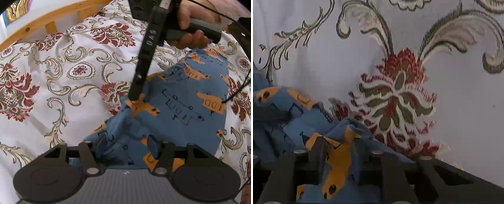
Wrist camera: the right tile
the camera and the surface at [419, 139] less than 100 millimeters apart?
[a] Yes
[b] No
b
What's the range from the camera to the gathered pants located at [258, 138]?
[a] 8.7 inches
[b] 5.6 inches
a
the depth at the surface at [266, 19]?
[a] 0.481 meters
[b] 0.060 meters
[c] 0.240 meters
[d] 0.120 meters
c
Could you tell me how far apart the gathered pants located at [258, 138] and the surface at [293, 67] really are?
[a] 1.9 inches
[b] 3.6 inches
b
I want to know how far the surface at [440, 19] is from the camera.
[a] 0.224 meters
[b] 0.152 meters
b
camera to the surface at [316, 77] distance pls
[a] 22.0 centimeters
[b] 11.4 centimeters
a
